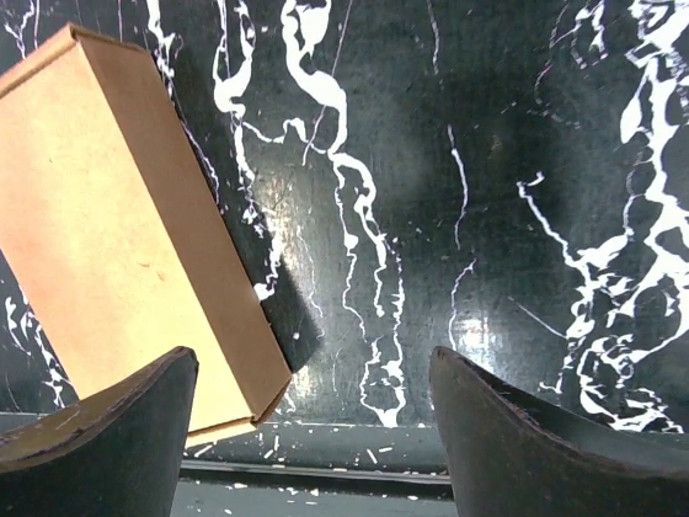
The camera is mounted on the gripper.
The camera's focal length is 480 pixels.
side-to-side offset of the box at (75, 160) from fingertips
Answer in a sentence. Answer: The side-to-side move that centers the gripper on the box at (75, 160) is 0.102 m left.
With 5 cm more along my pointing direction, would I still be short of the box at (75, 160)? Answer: yes
